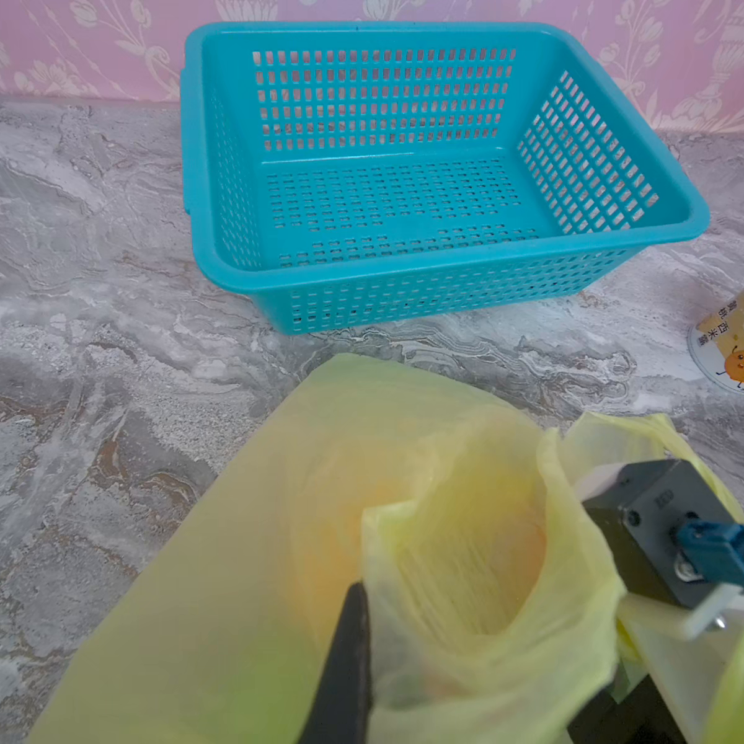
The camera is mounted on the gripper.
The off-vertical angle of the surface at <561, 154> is 13°.
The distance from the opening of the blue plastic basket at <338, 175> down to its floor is 10.2 centimetres.
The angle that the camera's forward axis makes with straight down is 29°.
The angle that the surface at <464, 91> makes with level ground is 79°.
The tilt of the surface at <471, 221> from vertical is 89°.
